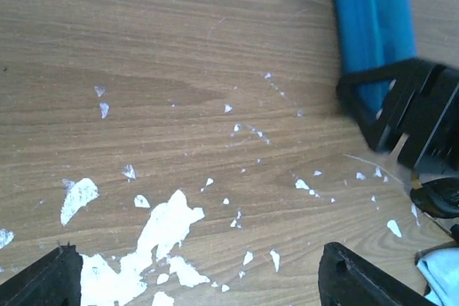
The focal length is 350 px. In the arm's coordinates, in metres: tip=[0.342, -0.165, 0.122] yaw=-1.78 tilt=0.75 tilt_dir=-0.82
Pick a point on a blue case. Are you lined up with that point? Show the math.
Blue case: at (375, 23)
Spot straight below the gripper: (105, 231)
Error right in the picture ≈ 0.199 m
Error up in the picture ≈ 0.151 m
Picture right, in the arm's axes = (cos(yaw), sin(yaw)) = (cos(-1.78), sin(-1.78)) = (-0.208, -0.978)
Picture up, in the arm's axes = (-sin(yaw), cos(yaw)) = (0.978, -0.208)
Move = error right × picture right + error up × picture up = 0.199 × (-0.208, -0.978) + 0.151 × (0.978, -0.208) = (0.106, -0.226) m
Target = tip + move = (0.342, -0.165) + (0.106, -0.226) = (0.448, -0.391) m
Distance to move = √(0.106² + (-0.226)²) = 0.250 m
Lined up (within 0.02 m)? 0.250 ≥ 0.02, so no
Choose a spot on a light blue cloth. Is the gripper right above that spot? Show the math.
Light blue cloth: at (452, 270)
Spot straight below the gripper: (105, 231)
Error right in the picture ≈ 0.324 m
Error up in the picture ≈ -0.056 m
Picture right, in the arm's axes = (cos(yaw), sin(yaw)) = (cos(-1.78), sin(-1.78)) = (-0.208, -0.978)
Picture up, in the arm's axes = (-sin(yaw), cos(yaw)) = (0.978, -0.208)
Move = error right × picture right + error up × picture up = 0.324 × (-0.208, -0.978) + (-0.056) × (0.978, -0.208) = (-0.122, -0.305) m
Target = tip + move = (0.342, -0.165) + (-0.122, -0.305) = (0.220, -0.470) m
Distance to move = √((-0.122)² + (-0.305)²) = 0.328 m
Lined up (within 0.02 m)? 0.328 ≥ 0.02, so no
